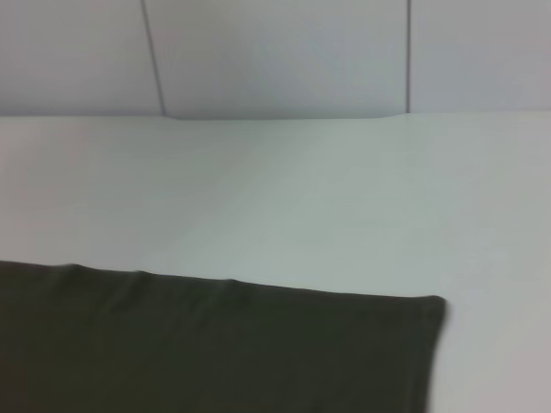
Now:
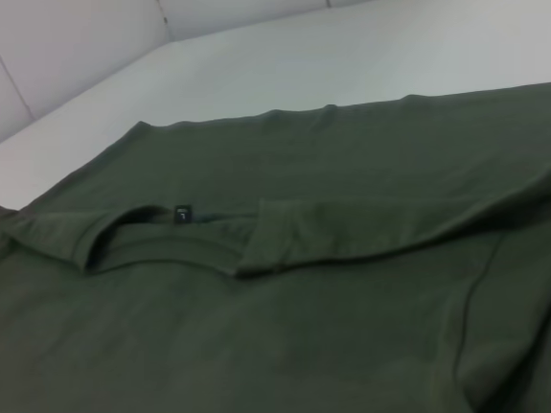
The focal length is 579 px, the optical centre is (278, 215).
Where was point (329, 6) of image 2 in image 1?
[165, 115]
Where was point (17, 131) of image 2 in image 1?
out of view
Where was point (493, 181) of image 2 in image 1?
out of view
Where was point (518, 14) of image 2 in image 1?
[350, 183]
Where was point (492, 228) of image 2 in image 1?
out of view
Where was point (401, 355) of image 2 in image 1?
out of view
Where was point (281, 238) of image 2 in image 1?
out of view
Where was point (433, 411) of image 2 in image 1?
out of view
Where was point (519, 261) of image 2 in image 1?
out of view
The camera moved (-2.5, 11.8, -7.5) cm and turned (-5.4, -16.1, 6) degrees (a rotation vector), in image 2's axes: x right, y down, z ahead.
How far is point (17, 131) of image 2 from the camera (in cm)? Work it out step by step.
Same point in image 1: out of view, so can't triangulate
Depth by eye ~ 97.0 cm
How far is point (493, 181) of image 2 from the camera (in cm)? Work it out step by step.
Same point in image 1: out of view, so can't triangulate
Depth by eye ~ 38.1 cm
